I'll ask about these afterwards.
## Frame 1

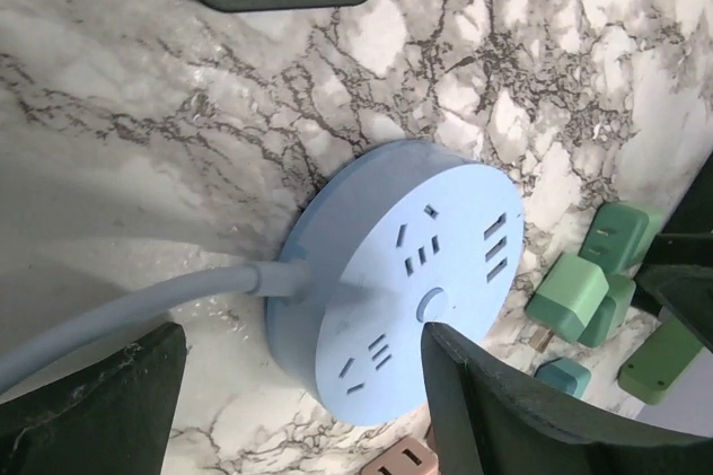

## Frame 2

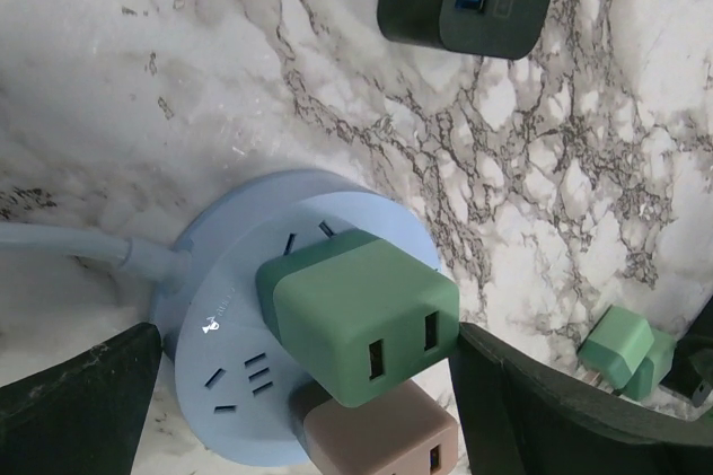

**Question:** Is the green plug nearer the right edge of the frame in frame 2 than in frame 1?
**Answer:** no

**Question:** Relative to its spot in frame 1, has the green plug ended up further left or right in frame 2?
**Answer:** left

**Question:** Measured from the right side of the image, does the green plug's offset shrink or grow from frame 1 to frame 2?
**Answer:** grow

